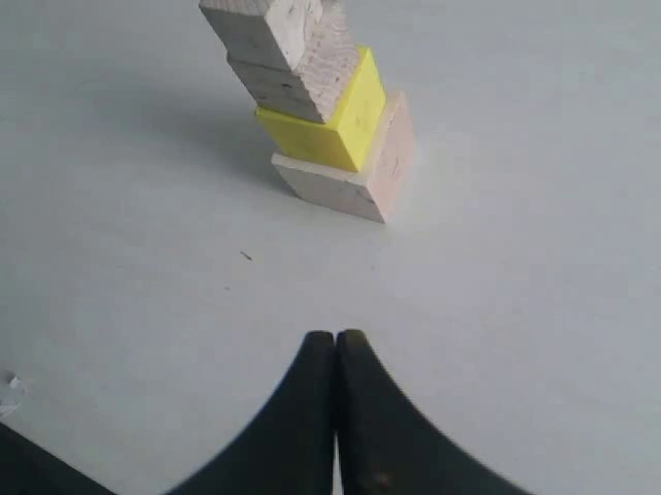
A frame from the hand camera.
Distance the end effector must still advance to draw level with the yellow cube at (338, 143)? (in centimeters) 21.8 cm
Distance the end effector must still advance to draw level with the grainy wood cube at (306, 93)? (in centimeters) 18.2 cm
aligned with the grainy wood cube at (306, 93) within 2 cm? No
